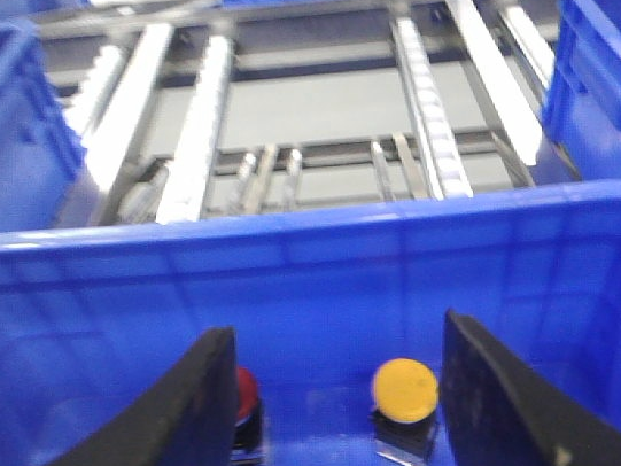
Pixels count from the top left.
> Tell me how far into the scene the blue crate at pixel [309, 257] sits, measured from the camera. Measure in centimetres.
It's 33.9cm away.
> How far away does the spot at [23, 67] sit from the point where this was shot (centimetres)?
54.4cm, roughly.
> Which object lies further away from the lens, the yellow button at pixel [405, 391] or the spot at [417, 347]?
The spot at [417, 347], by depth.
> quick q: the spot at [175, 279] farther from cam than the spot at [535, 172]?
No
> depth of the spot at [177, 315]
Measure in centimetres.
Maybe 37.4cm.
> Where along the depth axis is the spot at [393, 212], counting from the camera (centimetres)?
32.3cm from the camera.
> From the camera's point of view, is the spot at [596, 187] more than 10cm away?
Yes
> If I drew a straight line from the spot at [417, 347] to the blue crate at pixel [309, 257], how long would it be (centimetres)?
~12.0cm
